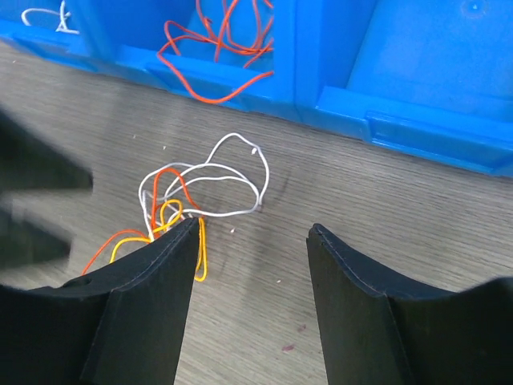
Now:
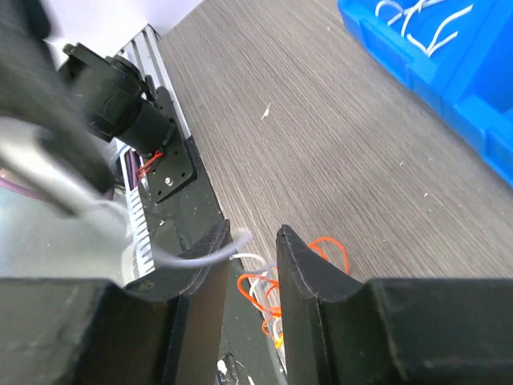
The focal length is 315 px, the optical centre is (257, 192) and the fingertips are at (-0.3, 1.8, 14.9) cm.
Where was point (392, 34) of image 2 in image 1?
[44, 33]
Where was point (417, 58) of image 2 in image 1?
[72, 41]
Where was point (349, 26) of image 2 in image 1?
[16, 47]
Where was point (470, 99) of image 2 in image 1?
[120, 49]
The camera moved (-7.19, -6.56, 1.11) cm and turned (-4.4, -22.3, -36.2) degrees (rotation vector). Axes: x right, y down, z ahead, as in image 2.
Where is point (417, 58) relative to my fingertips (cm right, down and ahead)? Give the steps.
Match in image 1: (72, 41)
Lens distortion: small
Without the rotation = (72, 41) rotated by (4.4, 22.3, 36.2) degrees = (322, -18)
Parallax in x = 322 - 417 = -95 px
Pixels from centre = 322 - 257 = 65 px
Depth = (focal length × move right - pixels from centre × move ahead) / parallax = (315 × (-7.19) - 65 × 1.11) / (-95) = (-2264.85 - 72.15) / (-95) = -2337 / (-95) = 24.6 cm
Right of the camera ≈ 12.7 cm
Down from the camera ≈ -10.6 cm
Offset = (right, down, depth) - fingertips = (12.7, -10.6, 24.6) - (-0.3, 1.8, 14.9) = (13.0, -12.4, 9.7) cm
Between the fingers? no
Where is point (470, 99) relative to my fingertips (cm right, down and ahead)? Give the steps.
Match in image 1: (120, 49)
Lens distortion: small
Without the rotation = (120, 49) rotated by (4.4, 22.3, 36.2) degrees = (357, 8)
Parallax in x = 357 - 470 = -113 px
Pixels from centre = 357 - 257 = 100 px
Depth = (focal length × move right - pixels from centre × move ahead) / parallax = (315 × (-7.19) - 100 × 1.11) / (-113) = (-2264.85 - 111) / (-113) = -2375.85 / (-113) = 21.0 cm
Right of the camera ≈ 14.4 cm
Down from the camera ≈ -6.2 cm
Offset = (right, down, depth) - fingertips = (14.4, -6.2, 21.0) - (-0.3, 1.8, 14.9) = (14.7, -8.0, 6.1) cm
Between the fingers? no
